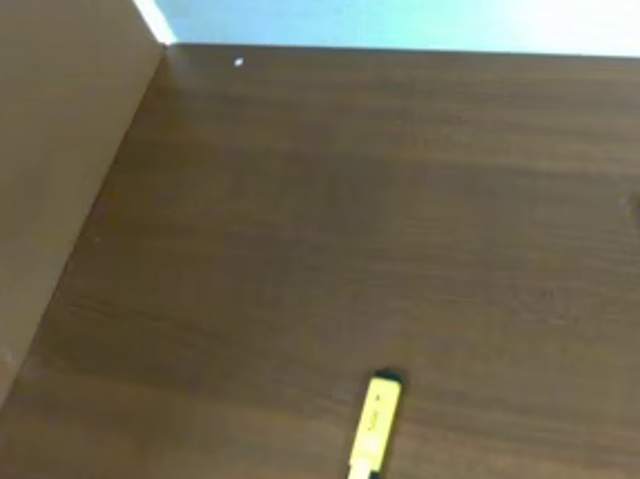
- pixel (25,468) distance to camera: 0.668 m
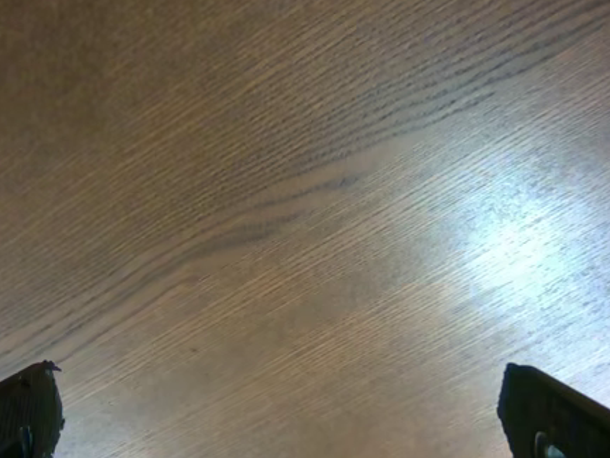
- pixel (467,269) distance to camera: 0.259 m
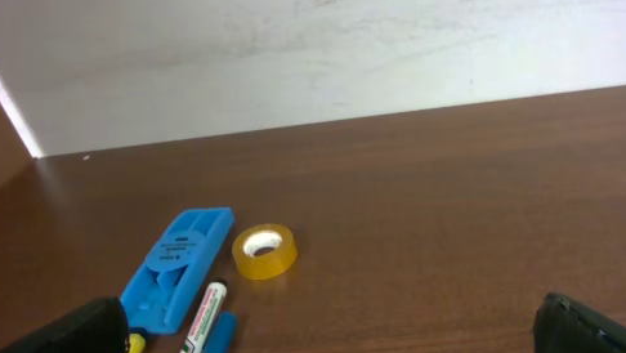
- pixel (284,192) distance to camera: 0.481 m
